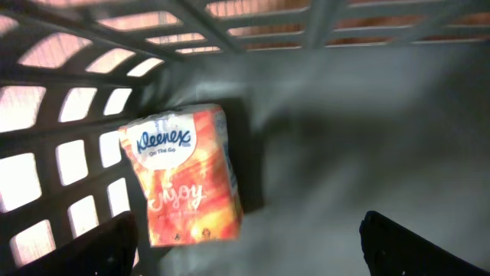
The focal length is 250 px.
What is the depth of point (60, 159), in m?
0.11
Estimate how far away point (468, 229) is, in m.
0.14
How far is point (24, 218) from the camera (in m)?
0.10
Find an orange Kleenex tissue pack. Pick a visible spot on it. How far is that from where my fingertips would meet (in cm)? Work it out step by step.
Where the fingertips would meet: pixel (244, 226), depth ≈ 9.5 cm
Orange Kleenex tissue pack: pixel (174, 142), depth ≈ 12.6 cm
Forward = object depth − fingertip depth = 12.6 − 9.5 = 3.1 cm
Right of the fingertips ≈ -3.6 cm
Down from the fingertips ≈ -3.2 cm
Distance = √(forward² + right² + down²) = √(3.1² + (-3.6)² + (-3.2)²) = 5.7 cm
